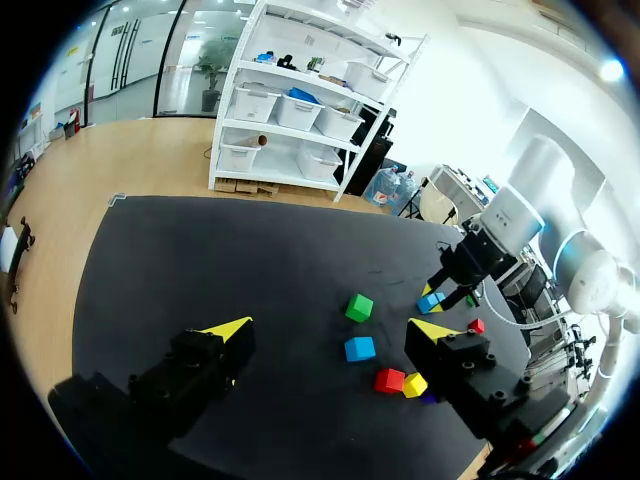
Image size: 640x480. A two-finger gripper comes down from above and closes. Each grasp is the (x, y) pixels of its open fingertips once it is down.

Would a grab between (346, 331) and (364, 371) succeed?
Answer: Yes

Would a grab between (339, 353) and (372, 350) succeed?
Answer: Yes

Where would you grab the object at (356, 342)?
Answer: [[342, 337], [369, 365]]

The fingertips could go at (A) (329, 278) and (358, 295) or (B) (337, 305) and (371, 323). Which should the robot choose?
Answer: B

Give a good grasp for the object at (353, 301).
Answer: [[340, 302], [370, 318]]

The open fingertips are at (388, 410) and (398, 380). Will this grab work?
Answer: No

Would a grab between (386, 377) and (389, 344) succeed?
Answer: No

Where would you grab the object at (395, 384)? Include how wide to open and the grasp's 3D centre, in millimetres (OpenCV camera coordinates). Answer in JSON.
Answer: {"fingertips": [[381, 402], [389, 364]], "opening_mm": 65, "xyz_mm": [83, 203, 253]}

